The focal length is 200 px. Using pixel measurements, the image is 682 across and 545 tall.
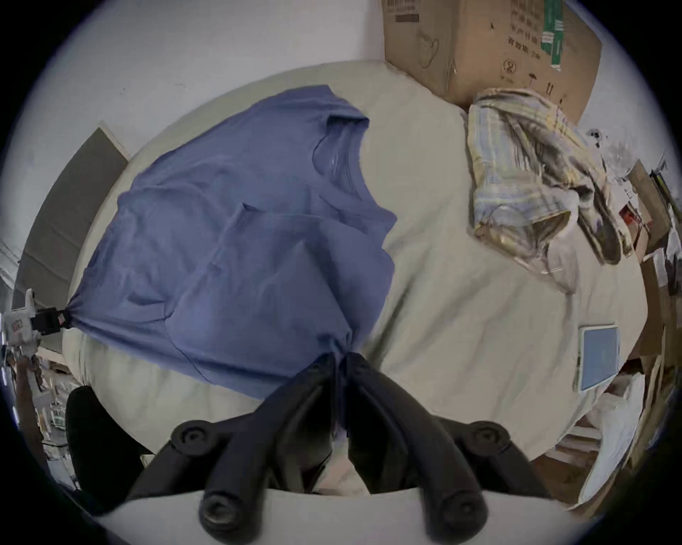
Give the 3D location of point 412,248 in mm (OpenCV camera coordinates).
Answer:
(63, -21, 172)

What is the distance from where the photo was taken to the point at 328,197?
0.199m

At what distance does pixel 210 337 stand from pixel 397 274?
174mm

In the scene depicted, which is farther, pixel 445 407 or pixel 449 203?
pixel 449 203

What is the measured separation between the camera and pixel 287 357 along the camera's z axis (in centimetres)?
14.2

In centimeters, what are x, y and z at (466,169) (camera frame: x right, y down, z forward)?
(16.3, -13.4, 20.6)

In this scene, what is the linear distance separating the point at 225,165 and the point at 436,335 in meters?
0.324

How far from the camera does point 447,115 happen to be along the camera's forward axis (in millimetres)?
266

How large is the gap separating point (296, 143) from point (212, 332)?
25.4 centimetres

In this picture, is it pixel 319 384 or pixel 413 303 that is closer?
pixel 319 384

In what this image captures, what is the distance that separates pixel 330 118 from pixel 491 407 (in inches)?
16.11

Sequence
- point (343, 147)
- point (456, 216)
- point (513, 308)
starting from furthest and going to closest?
point (343, 147) > point (456, 216) > point (513, 308)

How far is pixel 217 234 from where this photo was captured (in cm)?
18.9

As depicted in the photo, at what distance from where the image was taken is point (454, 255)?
165 millimetres

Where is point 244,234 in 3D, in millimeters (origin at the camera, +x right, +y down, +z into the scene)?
(-97, -39, 186)

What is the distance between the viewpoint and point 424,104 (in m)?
0.287

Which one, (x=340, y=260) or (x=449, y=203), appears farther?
(x=449, y=203)

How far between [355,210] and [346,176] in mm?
52

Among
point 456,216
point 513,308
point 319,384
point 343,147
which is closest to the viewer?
point 319,384

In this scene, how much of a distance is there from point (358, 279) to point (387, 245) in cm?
4.4

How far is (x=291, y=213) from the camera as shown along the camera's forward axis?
0.191 metres

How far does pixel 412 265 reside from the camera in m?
0.165

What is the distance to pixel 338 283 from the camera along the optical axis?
0.516ft
